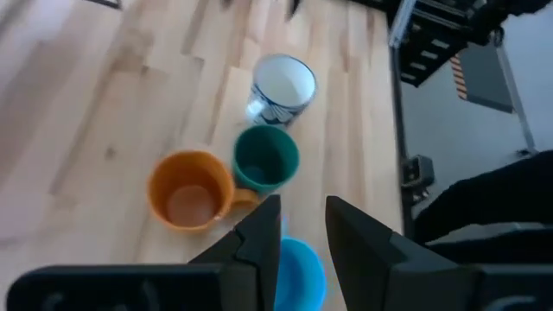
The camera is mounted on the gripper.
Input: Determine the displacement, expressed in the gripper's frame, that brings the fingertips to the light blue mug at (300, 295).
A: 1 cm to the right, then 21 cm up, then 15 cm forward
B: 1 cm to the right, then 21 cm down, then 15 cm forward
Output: B: 1 cm to the right, then 21 cm down, then 15 cm forward
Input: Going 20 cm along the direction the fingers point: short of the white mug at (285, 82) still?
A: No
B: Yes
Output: B: Yes
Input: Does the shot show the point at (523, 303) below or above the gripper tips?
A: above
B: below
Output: B: below
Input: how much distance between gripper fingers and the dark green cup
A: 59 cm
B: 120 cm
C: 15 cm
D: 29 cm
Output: D: 29 cm
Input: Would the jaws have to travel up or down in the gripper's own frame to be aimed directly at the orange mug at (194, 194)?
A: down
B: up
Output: A: down
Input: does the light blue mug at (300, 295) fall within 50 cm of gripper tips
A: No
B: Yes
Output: B: Yes
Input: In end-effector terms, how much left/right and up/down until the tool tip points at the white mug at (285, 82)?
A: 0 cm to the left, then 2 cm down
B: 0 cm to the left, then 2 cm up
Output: B: 0 cm to the left, then 2 cm up
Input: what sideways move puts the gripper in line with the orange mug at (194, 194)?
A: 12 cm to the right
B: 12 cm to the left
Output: B: 12 cm to the left
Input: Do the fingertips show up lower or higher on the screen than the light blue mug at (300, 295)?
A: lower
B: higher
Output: B: higher
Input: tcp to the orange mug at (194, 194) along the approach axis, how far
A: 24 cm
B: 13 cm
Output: A: 24 cm
